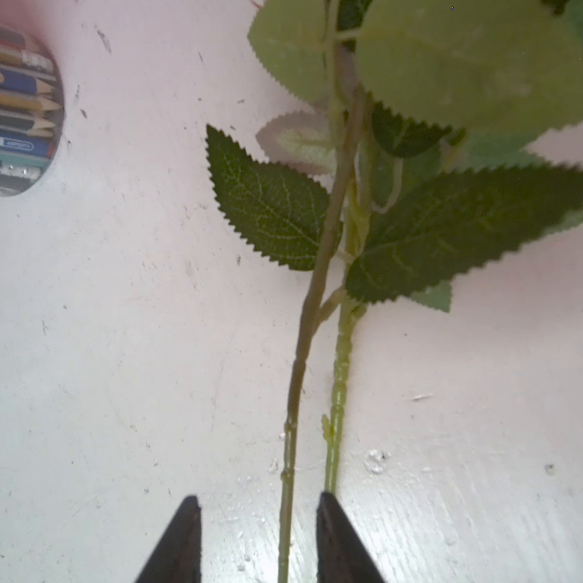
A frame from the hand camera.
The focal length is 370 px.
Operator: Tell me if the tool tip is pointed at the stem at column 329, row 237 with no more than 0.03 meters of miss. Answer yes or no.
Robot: No.
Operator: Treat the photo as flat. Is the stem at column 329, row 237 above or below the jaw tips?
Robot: Above.
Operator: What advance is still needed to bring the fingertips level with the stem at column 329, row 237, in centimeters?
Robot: Approximately 5.3 centimeters.
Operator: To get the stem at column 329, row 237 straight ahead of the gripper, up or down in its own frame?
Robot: Up.
